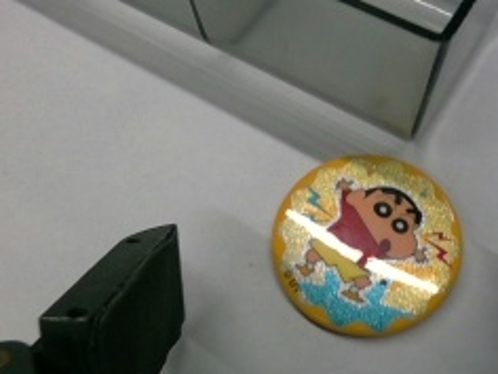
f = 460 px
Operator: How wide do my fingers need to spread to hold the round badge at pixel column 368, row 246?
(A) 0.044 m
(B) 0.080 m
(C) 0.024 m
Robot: (A)
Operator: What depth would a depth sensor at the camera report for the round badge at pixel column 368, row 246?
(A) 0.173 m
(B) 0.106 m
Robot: (B)
